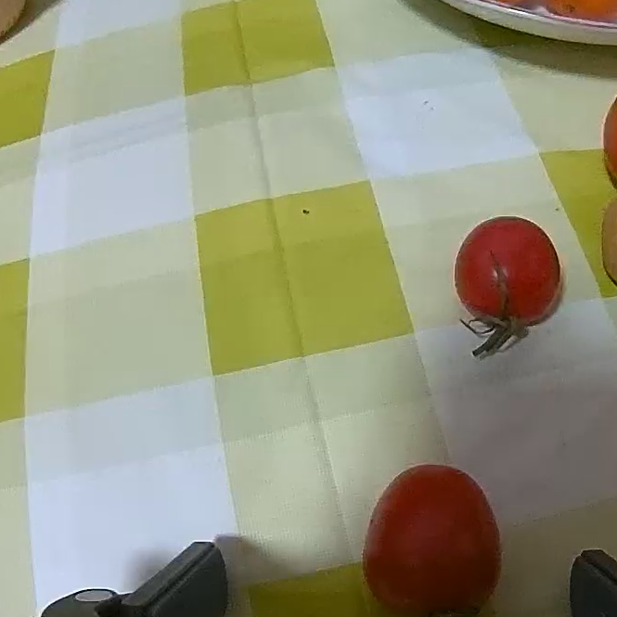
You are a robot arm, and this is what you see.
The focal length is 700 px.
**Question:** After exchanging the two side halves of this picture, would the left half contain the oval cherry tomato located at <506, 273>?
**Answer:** yes

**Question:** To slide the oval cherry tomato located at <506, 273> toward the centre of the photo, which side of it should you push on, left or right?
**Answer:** right

